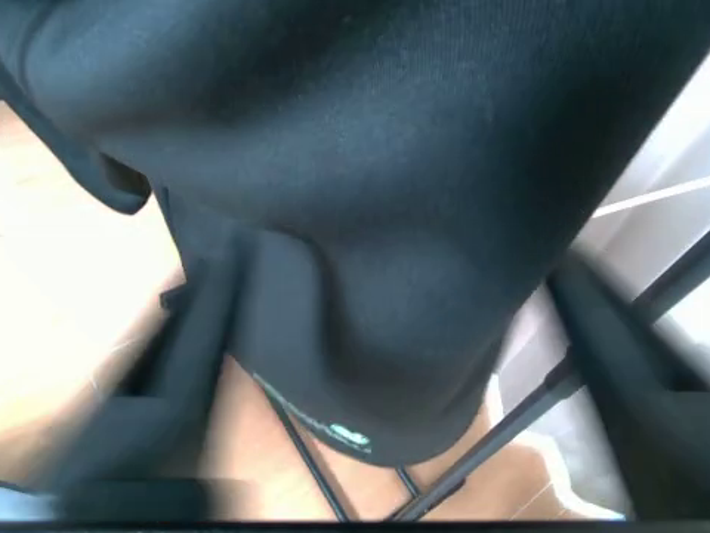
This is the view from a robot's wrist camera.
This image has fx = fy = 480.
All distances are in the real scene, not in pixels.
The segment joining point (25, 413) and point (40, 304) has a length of 275 millimeters.
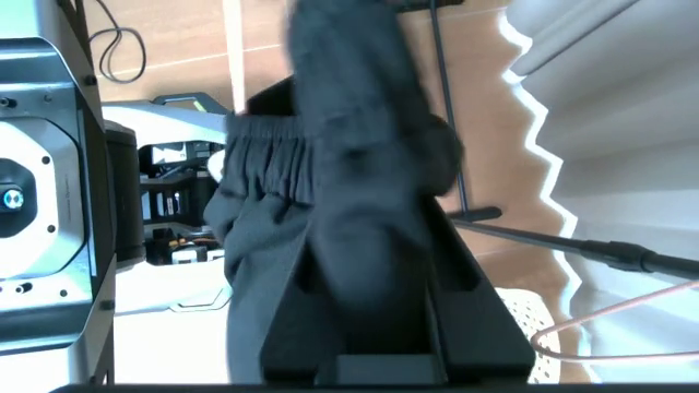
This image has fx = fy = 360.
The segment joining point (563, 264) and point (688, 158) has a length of 592 millimeters.
